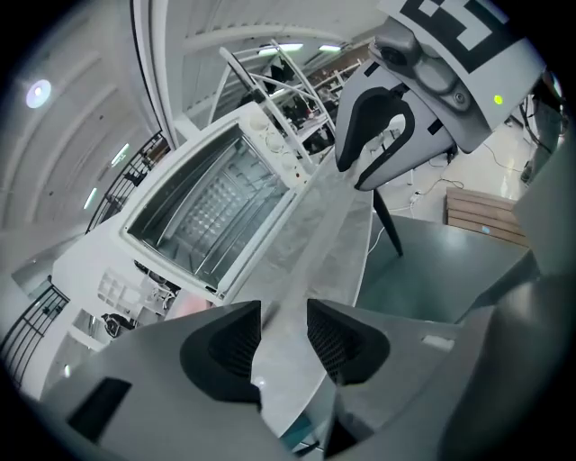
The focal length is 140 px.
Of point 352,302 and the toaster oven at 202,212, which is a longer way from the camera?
the toaster oven at 202,212
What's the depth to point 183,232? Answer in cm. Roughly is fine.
40 cm
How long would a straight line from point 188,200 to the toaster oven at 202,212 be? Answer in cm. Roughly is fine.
21 cm
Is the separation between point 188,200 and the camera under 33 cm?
yep
